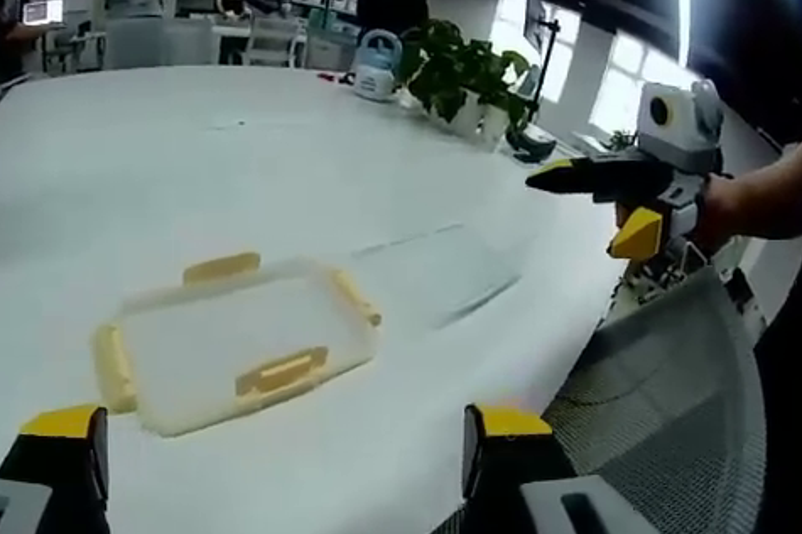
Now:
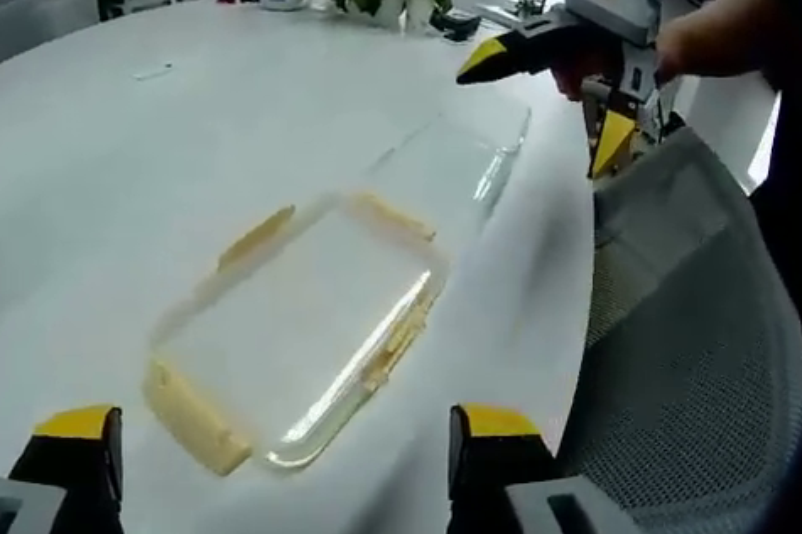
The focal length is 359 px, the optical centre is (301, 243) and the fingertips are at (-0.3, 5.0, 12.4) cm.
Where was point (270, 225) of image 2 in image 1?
[234, 264]
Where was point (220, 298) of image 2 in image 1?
[174, 305]
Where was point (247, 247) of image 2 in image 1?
[210, 274]
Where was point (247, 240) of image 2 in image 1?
[208, 268]
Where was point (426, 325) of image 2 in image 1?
[322, 387]
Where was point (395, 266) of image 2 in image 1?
[326, 332]
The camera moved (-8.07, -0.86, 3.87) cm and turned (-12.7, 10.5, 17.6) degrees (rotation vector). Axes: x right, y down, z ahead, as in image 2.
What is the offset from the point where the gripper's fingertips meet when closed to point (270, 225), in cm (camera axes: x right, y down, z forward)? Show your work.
Same point in image 1: (234, 264)
Lens distortion: small
Corrected for the turn = (234, 264) rotated by (12.7, -10.5, -17.6) degrees = (161, 215)
Shift in x = 161 - 270 = -109 px
Pixels from centre = 161 - 301 = -140 px
Depth = (focal length * move right - pixels from centre * move ahead) / shift = (359 * (-8.07) - (-140) * 3.87) / (-109) = (-2897.13 - (-541.8)) / (-109) = -2355.33 / (-109) = 21.6 cm
Right of the camera = (x - centre x) * depth / focal length = (270 - 301) * 21.6 / 359 = -1.9 cm
Down from the camera = (y - centre y) * depth / focal length = (225 - 243) * 21.6 / 359 = -1.1 cm
Offset = (right, down, depth) - fingertips = (-1.9, -1.1, 21.6) - (-0.3, 5.0, 12.4) = (-1.6, -6.1, 9.2) cm
Would the fingertips close on that exact spot? no
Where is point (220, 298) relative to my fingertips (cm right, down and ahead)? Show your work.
Same point in image 1: (174, 305)
Lens distortion: small
Corrected for the turn = (174, 305) rotated by (12.7, -10.5, -17.6) degrees = (114, 275)
Shift in x = 114 - 220 = -106 px
Pixels from centre = 114 - 301 = -187 px
Depth = (focal length * move right - pixels from centre * move ahead) / shift = (359 * (-8.07) - (-187) * 3.87) / (-106) = (-2897.13 - (-723.69)) / (-106) = -2173.44 / (-106) = 20.5 cm
Right of the camera: about -4.8 cm
Down from the camera: about 3.2 cm
Offset = (right, down, depth) - fingertips = (-4.8, 3.2, 20.5) - (-0.3, 5.0, 12.4) = (-4.5, -1.8, 8.1) cm
Would the fingertips close on that exact spot? no
